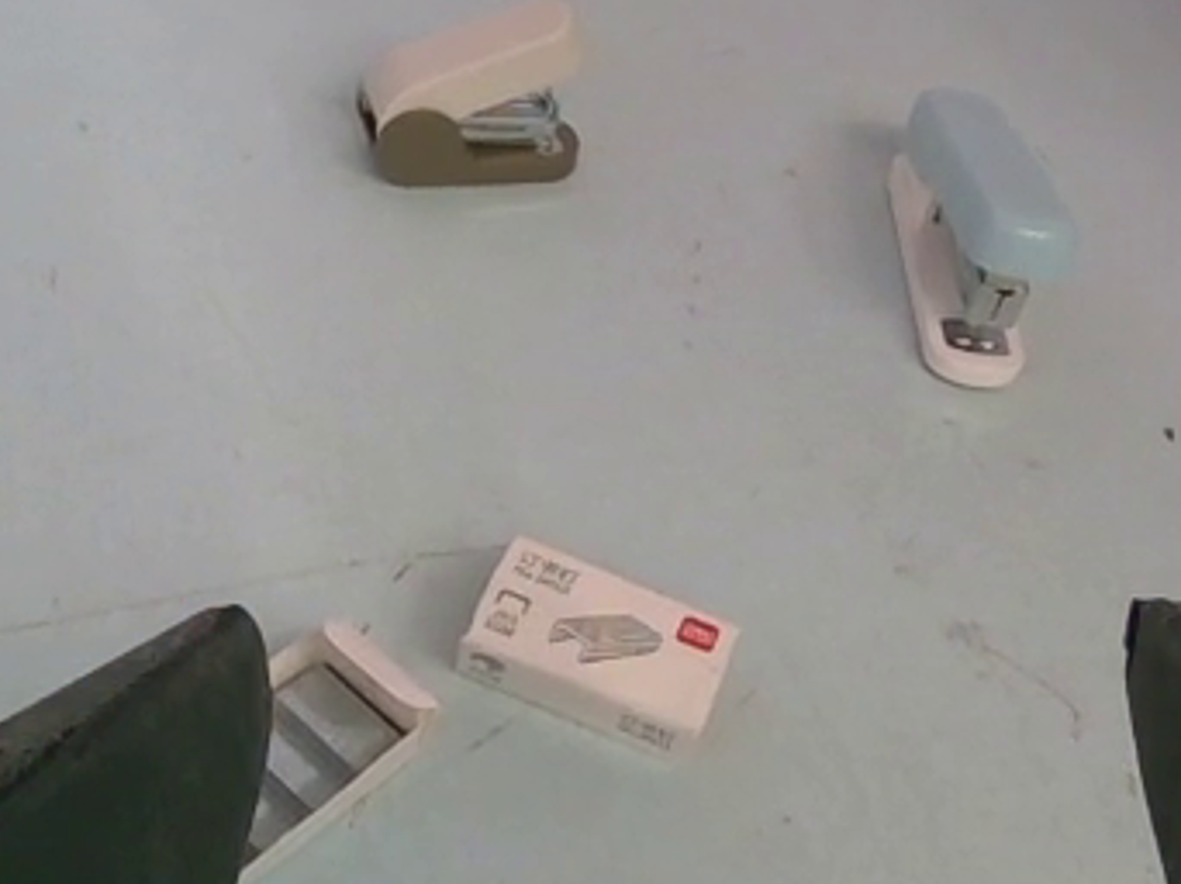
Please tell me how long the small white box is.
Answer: 2.1 inches
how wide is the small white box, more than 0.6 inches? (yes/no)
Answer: Yes
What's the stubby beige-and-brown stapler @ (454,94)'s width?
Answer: 2.3 inches
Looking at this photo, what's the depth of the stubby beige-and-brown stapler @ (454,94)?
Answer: 16.7 inches
